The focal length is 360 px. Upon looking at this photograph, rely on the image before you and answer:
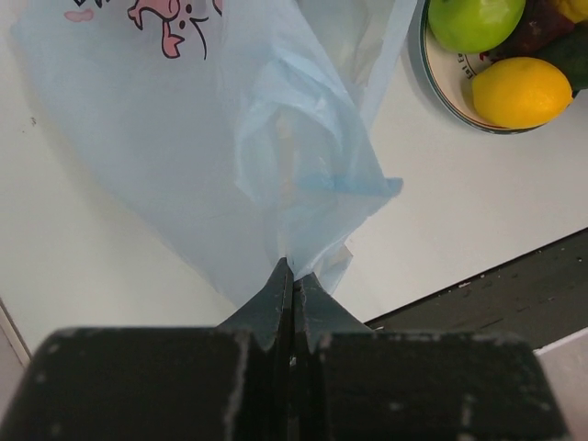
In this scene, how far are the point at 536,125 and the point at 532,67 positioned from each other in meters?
0.06

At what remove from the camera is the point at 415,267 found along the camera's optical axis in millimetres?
406

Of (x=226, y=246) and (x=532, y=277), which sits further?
(x=532, y=277)

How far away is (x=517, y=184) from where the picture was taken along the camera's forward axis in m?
0.41

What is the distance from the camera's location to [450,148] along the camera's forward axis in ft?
1.28

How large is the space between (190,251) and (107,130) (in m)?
0.14

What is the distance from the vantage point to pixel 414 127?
0.38 meters

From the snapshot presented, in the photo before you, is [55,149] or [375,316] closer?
[55,149]

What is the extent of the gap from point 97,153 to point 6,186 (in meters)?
0.09

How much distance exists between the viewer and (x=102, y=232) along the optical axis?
355mm

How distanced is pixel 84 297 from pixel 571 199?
0.56 metres

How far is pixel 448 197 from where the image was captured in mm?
399

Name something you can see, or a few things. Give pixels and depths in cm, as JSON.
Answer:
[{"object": "plate", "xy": [450, 87], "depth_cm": 36.9}]

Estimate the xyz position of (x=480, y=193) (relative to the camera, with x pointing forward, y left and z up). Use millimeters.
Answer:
(404, -215, 30)

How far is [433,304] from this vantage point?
0.41 meters

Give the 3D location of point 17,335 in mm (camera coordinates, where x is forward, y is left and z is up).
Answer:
(357, 282, -120)

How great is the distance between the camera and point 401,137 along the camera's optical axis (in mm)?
382

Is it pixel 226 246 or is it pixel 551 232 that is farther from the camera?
pixel 551 232
